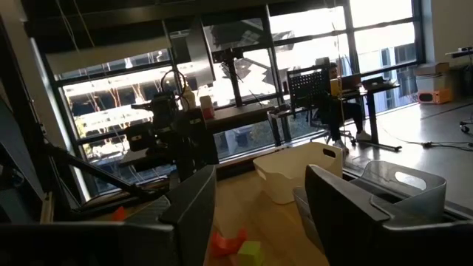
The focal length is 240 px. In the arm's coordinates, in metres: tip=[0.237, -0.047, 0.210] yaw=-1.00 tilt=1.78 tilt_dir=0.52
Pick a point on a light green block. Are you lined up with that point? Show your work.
Light green block: at (250, 253)
Spot straight below the gripper: below the image
Gap right in the image ~ -0.037 m
Gap up in the image ~ 0.225 m
Image right, in the arm's axes = (cos(yaw), sin(yaw)) = (cos(-1.00), sin(-1.00)) = (0.540, -0.841)
Image up, in the arm's axes = (-sin(yaw), cos(yaw)) = (0.841, 0.540)
Move = gap right * image right + gap up * image up = -0.037 * (0.540, -0.841) + 0.225 * (0.841, 0.540) = (0.169, 0.153) m
New position = tip + move = (0.237, -0.047) + (0.169, 0.153) = (0.406, 0.106) m
Length of the move = sqrt(0.169**2 + 0.153**2) = 0.228 m
Lined up (within 0.02 m)? 0.228 >= 0.02, so no
